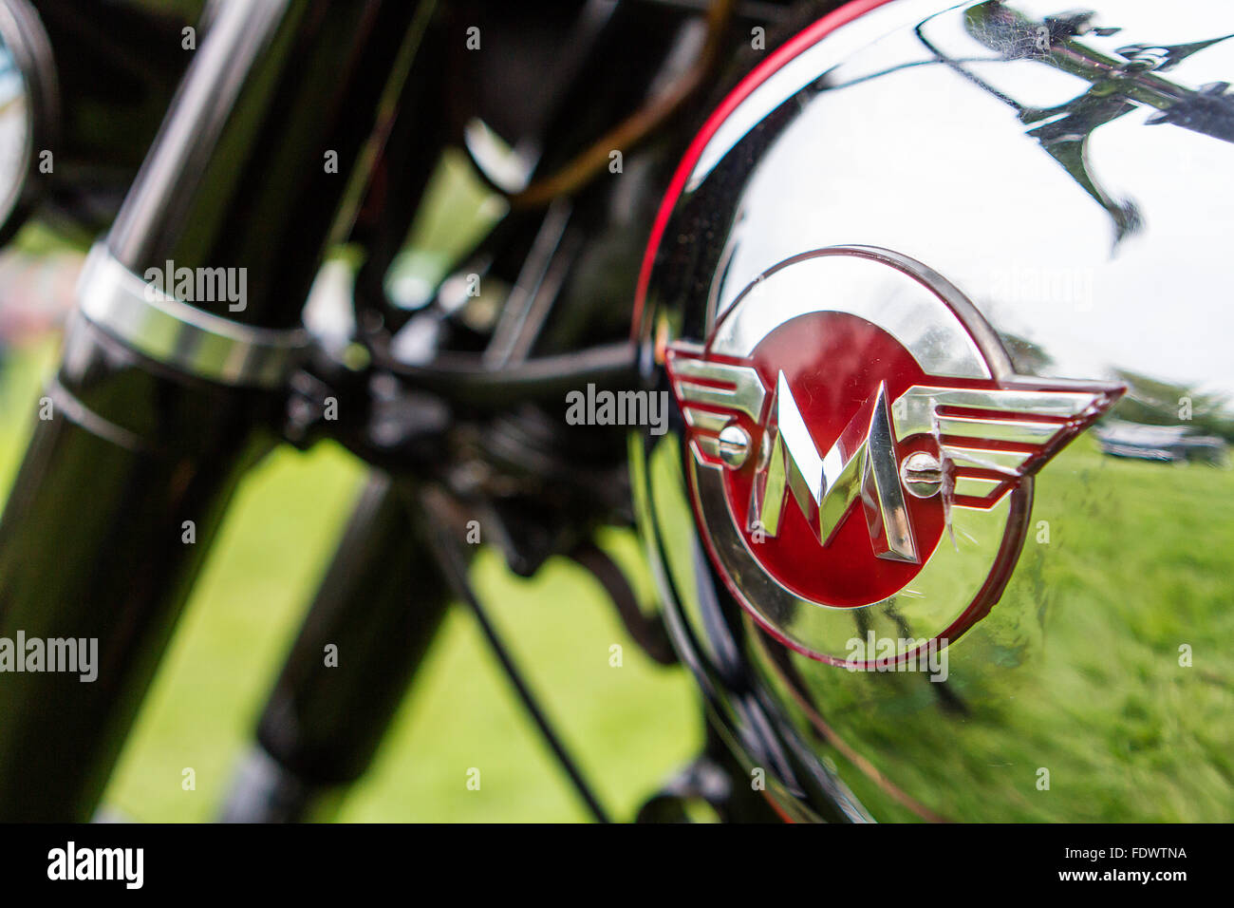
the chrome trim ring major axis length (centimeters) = 5.8
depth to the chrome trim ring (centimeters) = 41.3
